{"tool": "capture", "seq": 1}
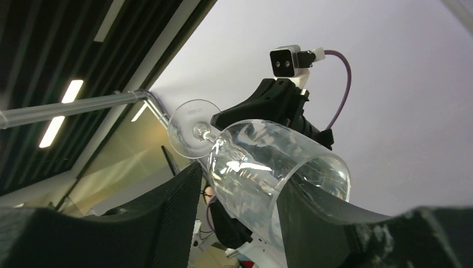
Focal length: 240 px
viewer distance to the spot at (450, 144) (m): 0.60
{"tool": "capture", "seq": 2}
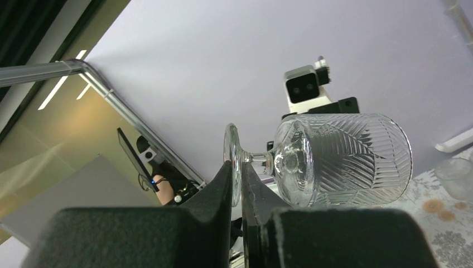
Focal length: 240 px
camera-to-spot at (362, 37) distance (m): 0.63
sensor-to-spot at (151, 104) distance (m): 0.78
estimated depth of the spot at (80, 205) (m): 2.05
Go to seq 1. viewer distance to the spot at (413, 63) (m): 0.58
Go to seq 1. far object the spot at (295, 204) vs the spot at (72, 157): spot at (72, 157)
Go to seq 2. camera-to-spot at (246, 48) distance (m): 0.68
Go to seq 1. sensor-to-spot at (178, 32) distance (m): 2.52
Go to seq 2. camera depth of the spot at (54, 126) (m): 2.75
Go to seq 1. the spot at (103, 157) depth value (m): 3.78
